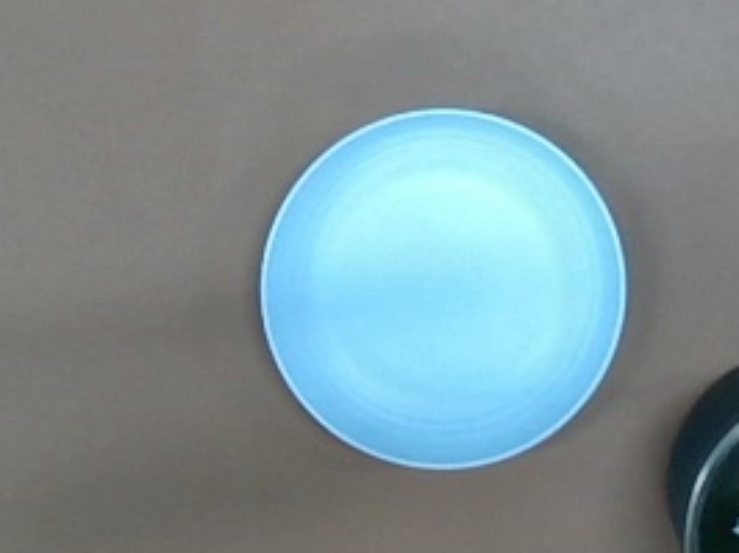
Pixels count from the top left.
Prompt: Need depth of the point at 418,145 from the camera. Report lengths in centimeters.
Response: Close to 59.6 centimeters.

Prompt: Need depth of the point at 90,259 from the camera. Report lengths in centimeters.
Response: Close to 63.3 centimeters.

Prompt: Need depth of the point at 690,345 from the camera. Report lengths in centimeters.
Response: Close to 59.9 centimeters.

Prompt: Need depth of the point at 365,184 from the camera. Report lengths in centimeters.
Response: Close to 60.3 centimeters.

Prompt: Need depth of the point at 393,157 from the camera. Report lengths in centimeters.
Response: Close to 59.8 centimeters.

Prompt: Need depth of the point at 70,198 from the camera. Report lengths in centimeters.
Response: Close to 62.9 centimeters.

